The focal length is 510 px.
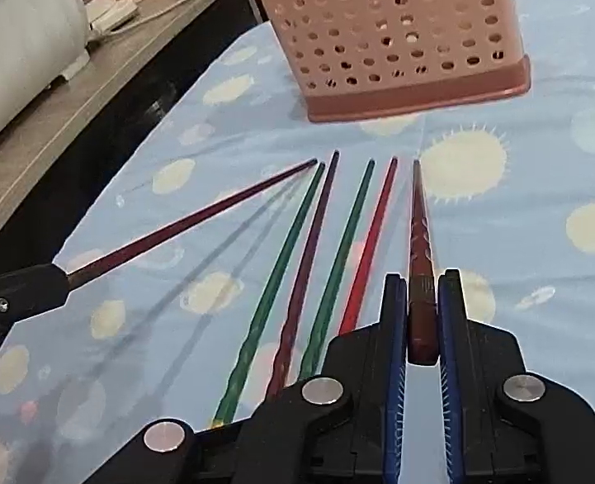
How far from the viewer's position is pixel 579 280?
220mm

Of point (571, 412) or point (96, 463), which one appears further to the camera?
point (96, 463)

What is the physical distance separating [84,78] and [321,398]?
62.8 cm

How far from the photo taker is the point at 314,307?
0.283m

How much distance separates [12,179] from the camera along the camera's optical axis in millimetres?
447

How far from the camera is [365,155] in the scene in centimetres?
36.0

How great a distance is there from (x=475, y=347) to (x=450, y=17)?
289 millimetres

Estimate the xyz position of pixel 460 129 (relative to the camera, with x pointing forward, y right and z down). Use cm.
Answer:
(33.3, 11.1, -7.7)

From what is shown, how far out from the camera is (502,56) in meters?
0.325

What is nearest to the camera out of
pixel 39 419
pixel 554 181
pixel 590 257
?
pixel 590 257

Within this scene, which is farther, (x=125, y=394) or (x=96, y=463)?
(x=125, y=394)

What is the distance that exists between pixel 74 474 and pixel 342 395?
268 mm

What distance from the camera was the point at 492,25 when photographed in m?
0.308

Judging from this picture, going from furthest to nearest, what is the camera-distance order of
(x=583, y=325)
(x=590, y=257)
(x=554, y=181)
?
(x=554, y=181) → (x=590, y=257) → (x=583, y=325)

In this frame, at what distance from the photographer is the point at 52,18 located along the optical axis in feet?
1.818

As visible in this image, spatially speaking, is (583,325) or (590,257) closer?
(583,325)

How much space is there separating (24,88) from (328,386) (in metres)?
0.619

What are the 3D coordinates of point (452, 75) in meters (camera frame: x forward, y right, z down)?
(0.344, 0.110, -0.120)

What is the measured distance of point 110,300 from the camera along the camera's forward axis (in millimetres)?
366

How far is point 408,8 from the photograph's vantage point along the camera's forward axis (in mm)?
316

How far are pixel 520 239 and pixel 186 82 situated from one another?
28.39 inches

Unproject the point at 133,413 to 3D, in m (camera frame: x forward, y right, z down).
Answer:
(0.284, -0.102, 0.102)

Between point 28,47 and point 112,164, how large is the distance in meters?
0.312
